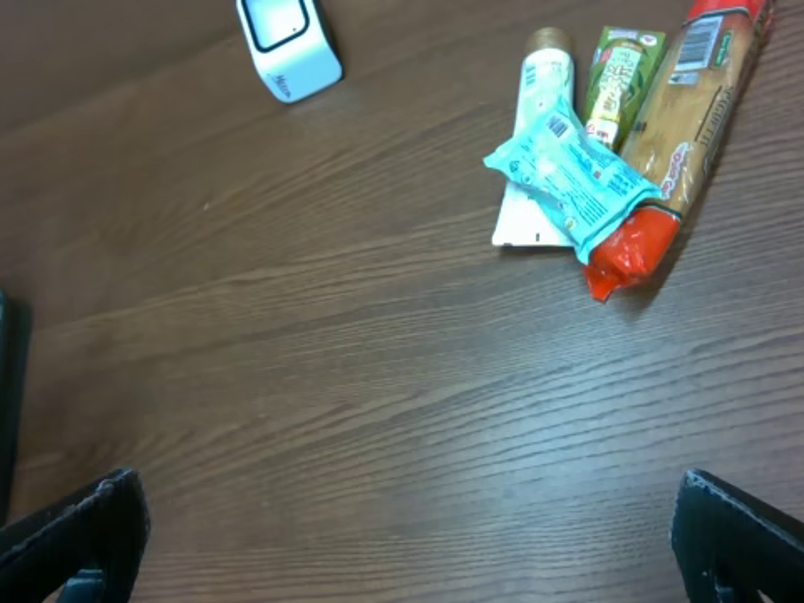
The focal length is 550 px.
To center on the pale green packet, the arm must translate right.
Along where the gripper points, the separation between its tips and the pale green packet is 14.8 inches.
